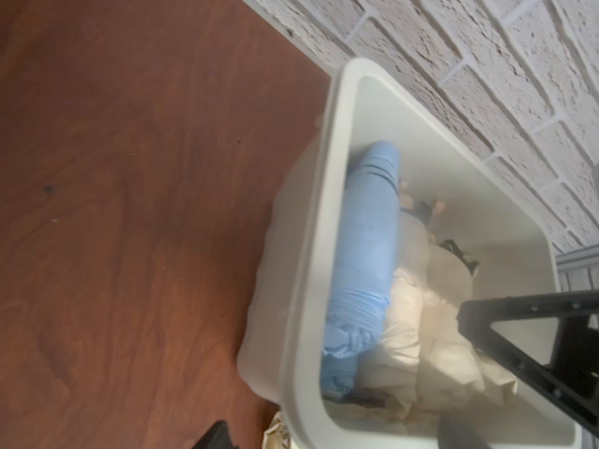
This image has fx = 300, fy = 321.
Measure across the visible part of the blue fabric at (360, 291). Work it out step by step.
True size ≈ 17.5 cm
Edge pixels: (347, 391), (381, 141)
Size in pixels = √((381 − 347)² + (391 − 141)²) = 252 px
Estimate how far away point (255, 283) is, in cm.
26.6
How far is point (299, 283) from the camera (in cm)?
12.6
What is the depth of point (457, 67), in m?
0.41
